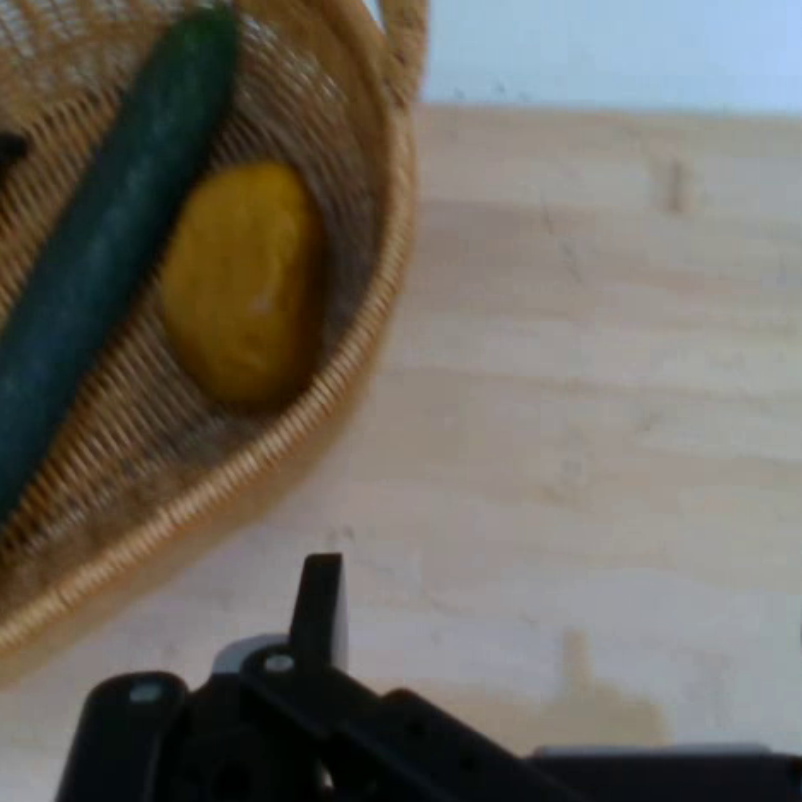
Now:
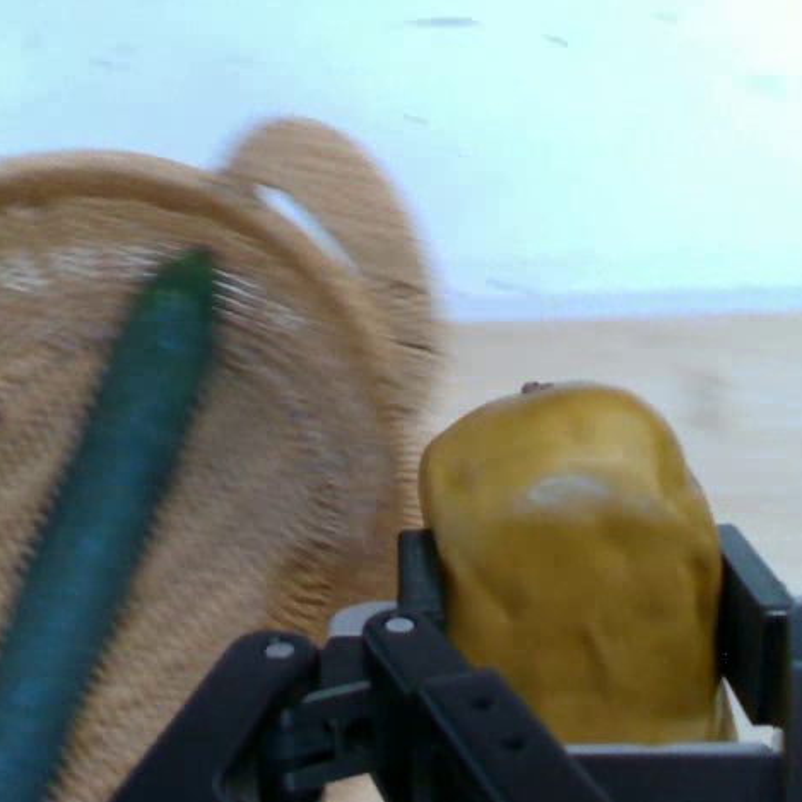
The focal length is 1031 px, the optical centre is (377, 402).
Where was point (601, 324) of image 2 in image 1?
[585, 115]
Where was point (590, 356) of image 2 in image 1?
[572, 142]
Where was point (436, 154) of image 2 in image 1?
out of view
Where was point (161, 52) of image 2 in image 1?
out of view
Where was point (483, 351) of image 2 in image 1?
[475, 132]
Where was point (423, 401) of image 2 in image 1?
[413, 92]
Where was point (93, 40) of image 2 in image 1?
out of view
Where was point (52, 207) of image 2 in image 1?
out of view
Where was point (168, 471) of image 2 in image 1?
[177, 187]
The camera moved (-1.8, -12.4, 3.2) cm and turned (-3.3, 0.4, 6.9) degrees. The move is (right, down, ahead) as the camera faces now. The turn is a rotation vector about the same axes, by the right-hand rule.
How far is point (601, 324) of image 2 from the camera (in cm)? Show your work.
Match in image 1: (585, 115)
Lens distortion: small
Corrected for the turn = (585, 115) rotated by (3.3, -0.4, -6.9) degrees = (541, 27)
Shift in y = 27 - 324 = -297 px
Pixels from centre = 27 - 402 = -375 px
Depth = (focal length × move down - pixels from centre × move ahead) / shift = (1031 × (-12.4) - (-375) × 3.2) / (-297) = (-12784.4 - (-1200)) / (-297) = -11584.4 / (-297) = 39.0 cm
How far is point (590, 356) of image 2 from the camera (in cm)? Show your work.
Match in image 1: (572, 142)
Lens distortion: small
Corrected for the turn = (572, 142) rotated by (3.3, -0.4, -6.9) degrees = (531, 57)
Shift in y = 57 - 356 = -299 px
Pixels from centre = 57 - 402 = -345 px
Depth = (focal length × move down - pixels from centre × move ahead) / shift = (1031 × (-12.4) - (-345) × 3.2) / (-299) = (-12784.4 - (-1104)) / (-299) = -11680.4 / (-299) = 39.1 cm
